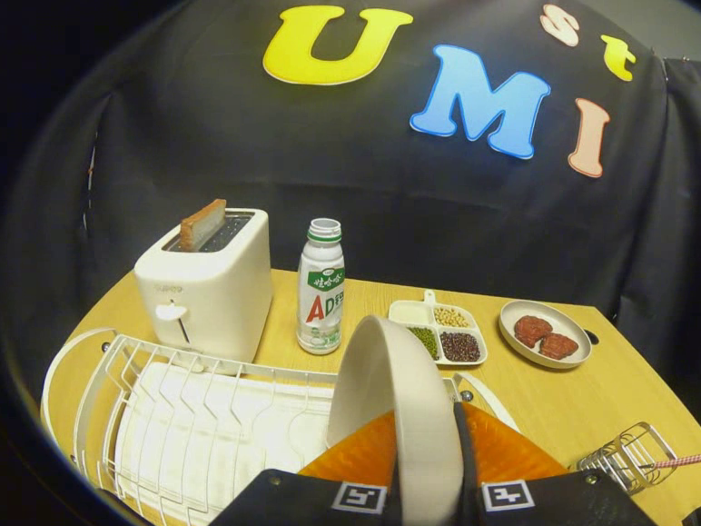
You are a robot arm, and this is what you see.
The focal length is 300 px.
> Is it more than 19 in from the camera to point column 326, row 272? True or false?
false
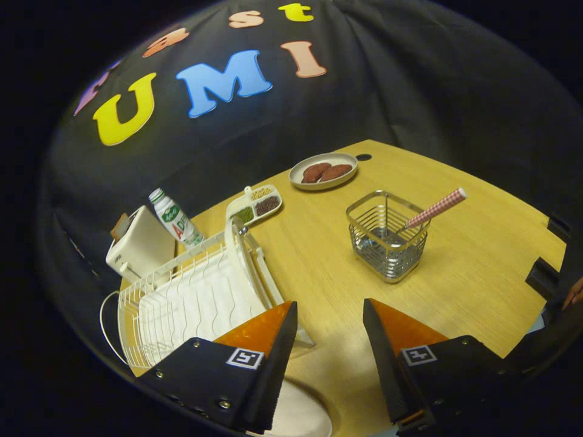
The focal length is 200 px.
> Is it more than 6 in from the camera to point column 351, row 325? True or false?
true
